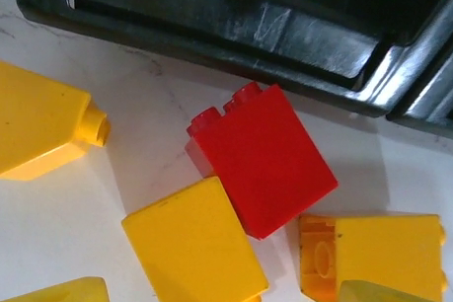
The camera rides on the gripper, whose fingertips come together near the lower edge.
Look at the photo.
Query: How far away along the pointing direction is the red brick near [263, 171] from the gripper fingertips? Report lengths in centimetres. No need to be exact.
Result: 4 centimetres
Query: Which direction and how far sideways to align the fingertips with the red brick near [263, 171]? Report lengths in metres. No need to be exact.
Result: 0.01 metres right
